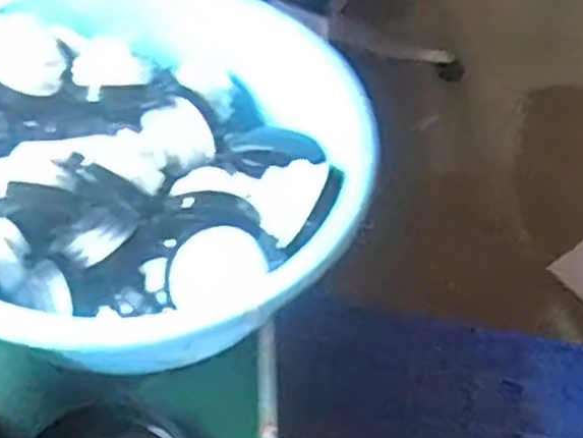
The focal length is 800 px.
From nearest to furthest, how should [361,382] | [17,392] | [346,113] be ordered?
[17,392]
[346,113]
[361,382]

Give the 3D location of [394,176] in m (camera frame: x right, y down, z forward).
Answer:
(0.213, -0.087, 1.663)

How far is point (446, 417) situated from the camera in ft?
3.399

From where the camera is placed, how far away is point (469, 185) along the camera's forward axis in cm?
184.8

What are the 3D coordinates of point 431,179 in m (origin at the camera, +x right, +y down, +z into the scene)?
(0.305, -0.085, 1.744)

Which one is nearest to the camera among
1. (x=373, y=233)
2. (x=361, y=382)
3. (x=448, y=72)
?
(x=361, y=382)

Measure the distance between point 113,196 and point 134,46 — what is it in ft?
0.675

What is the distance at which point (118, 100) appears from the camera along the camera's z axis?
624 mm

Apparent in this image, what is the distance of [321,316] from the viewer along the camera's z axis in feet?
3.545

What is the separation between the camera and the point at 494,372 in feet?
3.584

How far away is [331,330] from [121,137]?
1.804ft

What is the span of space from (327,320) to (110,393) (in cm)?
51.9

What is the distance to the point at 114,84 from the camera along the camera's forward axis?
2.054 feet

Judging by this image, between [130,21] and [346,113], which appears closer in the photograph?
[346,113]

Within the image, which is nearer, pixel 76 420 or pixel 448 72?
pixel 76 420

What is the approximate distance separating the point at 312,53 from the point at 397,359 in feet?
1.744

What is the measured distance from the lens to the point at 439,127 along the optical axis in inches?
73.50

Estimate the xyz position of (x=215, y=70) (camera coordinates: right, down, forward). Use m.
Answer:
(-0.069, -0.133, 0.726)

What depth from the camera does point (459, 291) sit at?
5.310ft

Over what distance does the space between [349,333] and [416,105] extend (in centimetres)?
91.9

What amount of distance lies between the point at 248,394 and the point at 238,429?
0.090 feet

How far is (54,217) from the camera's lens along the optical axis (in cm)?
57.5

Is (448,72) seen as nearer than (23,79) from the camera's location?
No
